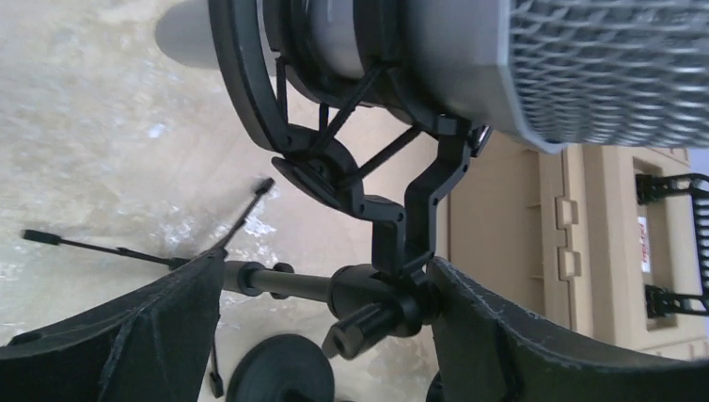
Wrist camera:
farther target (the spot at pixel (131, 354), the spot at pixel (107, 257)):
The spot at pixel (107, 257).
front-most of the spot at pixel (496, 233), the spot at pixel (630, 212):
The spot at pixel (630, 212).
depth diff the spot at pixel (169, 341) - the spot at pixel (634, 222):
-287 mm.
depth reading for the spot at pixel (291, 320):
403 mm.
